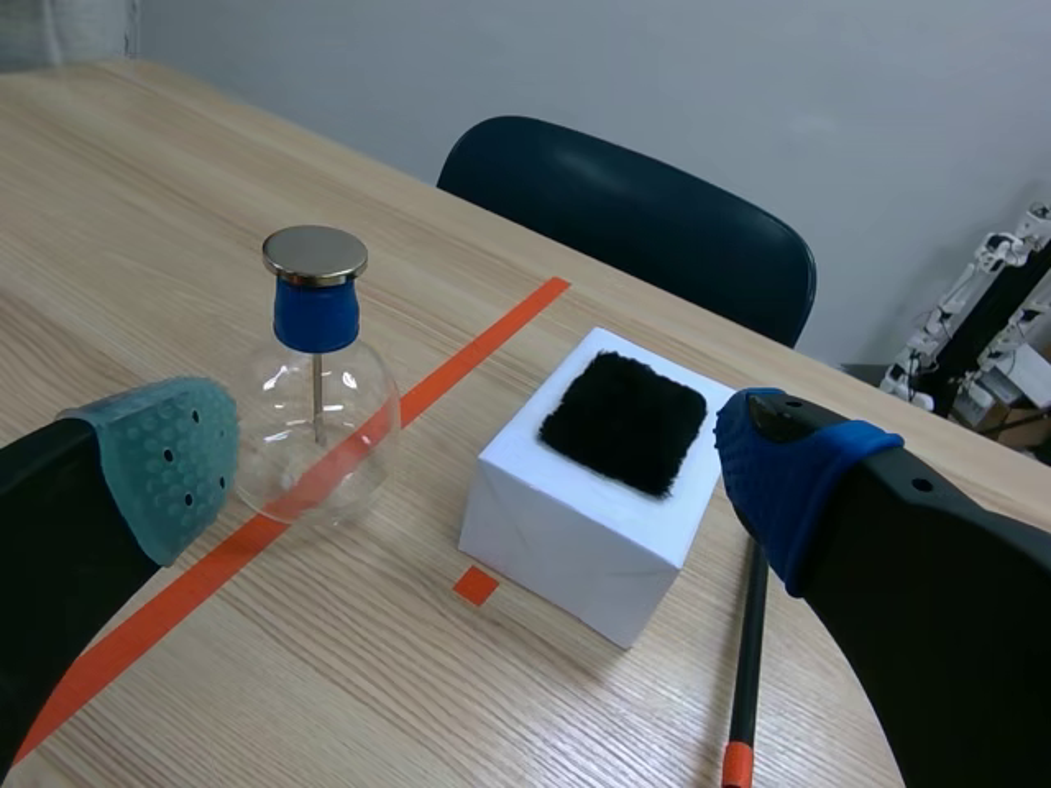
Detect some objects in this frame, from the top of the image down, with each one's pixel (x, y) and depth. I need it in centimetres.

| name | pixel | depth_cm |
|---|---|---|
| dark blue chair | [656, 222] | 68.2 |
| clear glass flask | [319, 416] | 31.6 |
| black fur patch | [623, 421] | 35.7 |
| white box | [605, 552] | 31.4 |
| black stick | [738, 762] | 28.3 |

